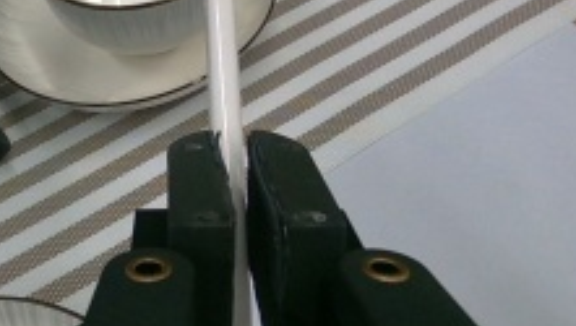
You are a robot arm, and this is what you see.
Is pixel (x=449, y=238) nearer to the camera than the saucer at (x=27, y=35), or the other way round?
pixel (x=449, y=238)
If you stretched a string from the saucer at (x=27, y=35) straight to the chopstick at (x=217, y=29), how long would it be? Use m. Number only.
0.260
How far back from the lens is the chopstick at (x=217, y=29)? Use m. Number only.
0.117
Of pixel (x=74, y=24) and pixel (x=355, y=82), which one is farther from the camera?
pixel (x=355, y=82)
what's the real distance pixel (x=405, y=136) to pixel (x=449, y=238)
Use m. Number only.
0.058
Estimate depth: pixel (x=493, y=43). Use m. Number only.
0.347
